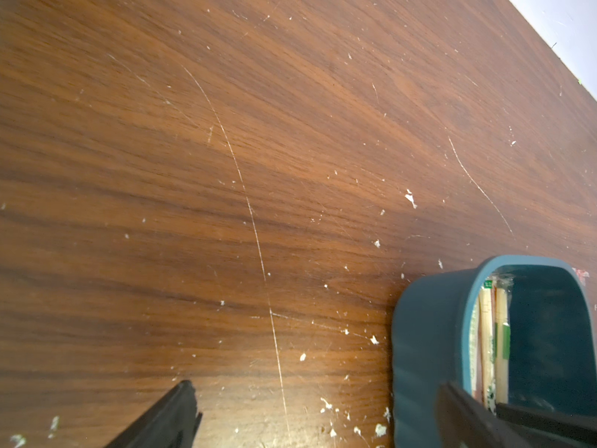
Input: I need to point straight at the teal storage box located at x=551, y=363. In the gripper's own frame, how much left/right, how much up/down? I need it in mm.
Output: To center the teal storage box located at x=551, y=363 on the tool axis, the gripper moves 203 millimetres to the right and 96 millimetres down.
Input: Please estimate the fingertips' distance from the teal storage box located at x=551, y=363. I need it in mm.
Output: The gap from the gripper tips to the teal storage box located at x=551, y=363 is around 240 millimetres.
